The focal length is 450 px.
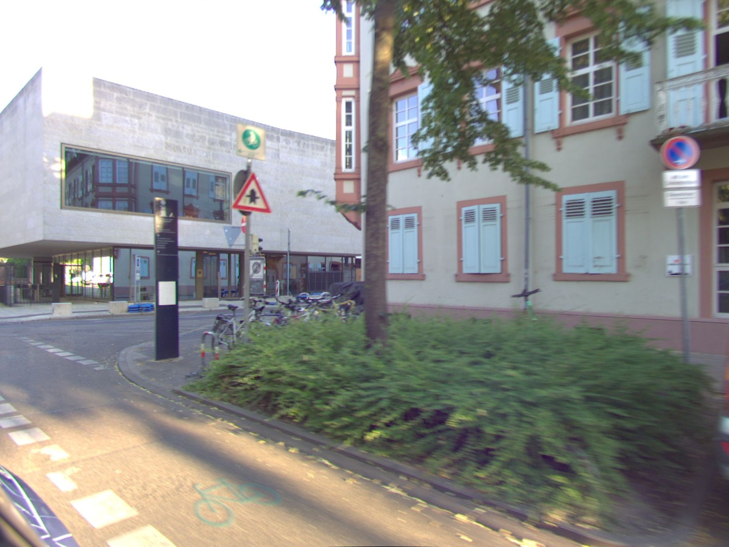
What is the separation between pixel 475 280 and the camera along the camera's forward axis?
36.0 ft

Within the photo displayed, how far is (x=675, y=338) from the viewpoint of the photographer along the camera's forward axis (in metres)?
8.02

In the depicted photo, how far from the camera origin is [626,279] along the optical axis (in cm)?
862

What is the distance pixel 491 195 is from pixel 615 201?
2.76 m

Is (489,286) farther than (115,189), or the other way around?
(115,189)

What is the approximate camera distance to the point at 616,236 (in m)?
8.77

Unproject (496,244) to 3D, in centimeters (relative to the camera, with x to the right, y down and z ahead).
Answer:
(313, -66, 1055)

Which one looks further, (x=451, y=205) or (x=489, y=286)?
(x=451, y=205)

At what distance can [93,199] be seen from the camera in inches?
1413

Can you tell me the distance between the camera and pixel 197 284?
142 feet

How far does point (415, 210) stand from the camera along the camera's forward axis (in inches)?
485

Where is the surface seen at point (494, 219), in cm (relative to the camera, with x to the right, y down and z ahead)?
(308, -125, 1057)

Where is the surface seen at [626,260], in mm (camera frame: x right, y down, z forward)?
(5144, -247, 8650)

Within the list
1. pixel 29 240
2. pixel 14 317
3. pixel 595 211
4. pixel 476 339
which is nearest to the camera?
pixel 476 339

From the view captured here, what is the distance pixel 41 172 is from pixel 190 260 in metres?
22.2

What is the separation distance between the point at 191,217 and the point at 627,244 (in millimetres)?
35711

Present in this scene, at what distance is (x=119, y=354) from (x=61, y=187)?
15011 mm

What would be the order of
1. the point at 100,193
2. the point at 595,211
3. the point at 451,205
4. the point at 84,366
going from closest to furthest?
the point at 84,366, the point at 595,211, the point at 451,205, the point at 100,193

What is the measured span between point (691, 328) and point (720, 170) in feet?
8.98

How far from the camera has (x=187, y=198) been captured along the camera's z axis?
37777 mm

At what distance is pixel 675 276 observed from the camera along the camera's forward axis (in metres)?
8.09

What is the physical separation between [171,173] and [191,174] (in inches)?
62.8

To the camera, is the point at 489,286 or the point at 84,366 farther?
the point at 489,286
